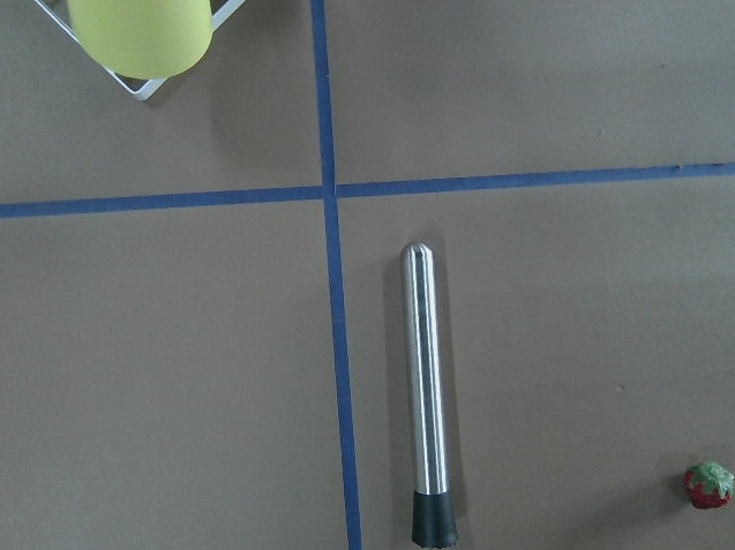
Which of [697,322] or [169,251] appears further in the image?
[697,322]

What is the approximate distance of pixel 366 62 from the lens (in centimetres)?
39.2

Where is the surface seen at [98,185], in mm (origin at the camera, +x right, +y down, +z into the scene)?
(-188, -63, 376)

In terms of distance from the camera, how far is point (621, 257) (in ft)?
1.31

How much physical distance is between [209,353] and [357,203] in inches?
5.89

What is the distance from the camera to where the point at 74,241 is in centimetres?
37.4

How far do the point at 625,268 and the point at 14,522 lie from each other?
1.547ft

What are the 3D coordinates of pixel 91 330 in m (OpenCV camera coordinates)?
(-0.192, 0.039, 0.373)

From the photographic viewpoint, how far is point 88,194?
1.232 ft

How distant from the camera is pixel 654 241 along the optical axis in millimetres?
403

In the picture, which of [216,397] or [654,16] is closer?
[216,397]

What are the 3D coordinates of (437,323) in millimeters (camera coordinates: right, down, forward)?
(50, 35, 382)

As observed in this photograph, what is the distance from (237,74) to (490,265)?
0.753 feet

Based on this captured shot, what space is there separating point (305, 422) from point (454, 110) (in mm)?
251

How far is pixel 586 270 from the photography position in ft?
1.31

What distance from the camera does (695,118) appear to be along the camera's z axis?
0.41m

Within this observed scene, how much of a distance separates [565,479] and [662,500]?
0.252 feet

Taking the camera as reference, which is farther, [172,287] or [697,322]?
[697,322]

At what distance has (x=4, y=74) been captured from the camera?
0.37m

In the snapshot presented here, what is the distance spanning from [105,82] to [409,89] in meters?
0.22

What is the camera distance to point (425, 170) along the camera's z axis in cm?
39.3
